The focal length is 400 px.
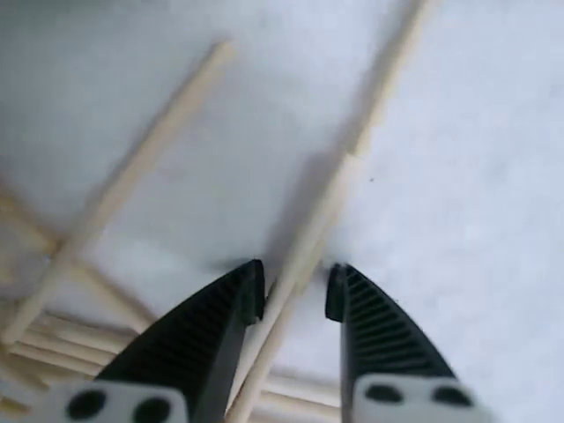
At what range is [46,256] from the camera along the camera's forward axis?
0.404 ft

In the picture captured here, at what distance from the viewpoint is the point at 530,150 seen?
10.7 cm

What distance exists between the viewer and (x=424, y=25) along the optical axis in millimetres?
96

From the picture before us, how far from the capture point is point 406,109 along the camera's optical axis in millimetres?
103

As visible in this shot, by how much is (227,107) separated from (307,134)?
2.2 cm

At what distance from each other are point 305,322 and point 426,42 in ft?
0.292

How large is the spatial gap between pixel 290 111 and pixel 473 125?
0.158ft

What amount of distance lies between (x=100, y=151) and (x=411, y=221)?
9.0 cm

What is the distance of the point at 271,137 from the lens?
107 millimetres

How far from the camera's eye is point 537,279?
0.122 m

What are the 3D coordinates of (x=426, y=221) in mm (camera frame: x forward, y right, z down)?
(115, 39, 3)

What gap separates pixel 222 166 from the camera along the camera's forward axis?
4.35 inches

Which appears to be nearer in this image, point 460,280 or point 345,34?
point 345,34

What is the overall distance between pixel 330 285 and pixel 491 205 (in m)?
0.051

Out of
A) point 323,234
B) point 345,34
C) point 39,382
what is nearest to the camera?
point 345,34

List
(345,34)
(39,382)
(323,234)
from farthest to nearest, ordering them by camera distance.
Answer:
(39,382) > (323,234) > (345,34)

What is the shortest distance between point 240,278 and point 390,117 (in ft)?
0.200

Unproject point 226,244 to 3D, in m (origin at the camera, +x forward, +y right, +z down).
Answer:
(0.120, -0.020, 0.010)

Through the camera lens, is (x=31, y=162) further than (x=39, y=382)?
No

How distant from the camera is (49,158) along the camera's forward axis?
0.111 metres

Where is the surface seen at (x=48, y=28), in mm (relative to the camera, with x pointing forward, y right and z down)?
(98, -60, -45)

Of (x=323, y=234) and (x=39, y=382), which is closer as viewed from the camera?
(x=323, y=234)

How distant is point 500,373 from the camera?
0.136 metres
